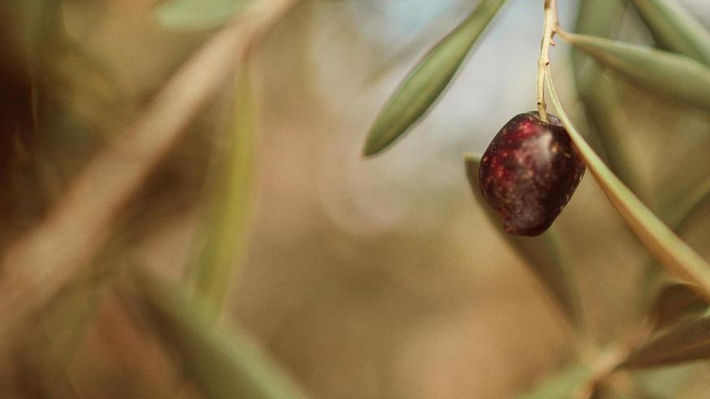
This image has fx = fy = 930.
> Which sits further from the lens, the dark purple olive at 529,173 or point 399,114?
point 399,114
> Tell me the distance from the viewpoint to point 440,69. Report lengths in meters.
about 0.162 meters
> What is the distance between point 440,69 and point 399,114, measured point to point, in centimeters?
about 1.1 centimeters
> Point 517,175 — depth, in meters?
about 0.135 meters
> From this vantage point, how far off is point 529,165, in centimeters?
about 13.5 centimeters
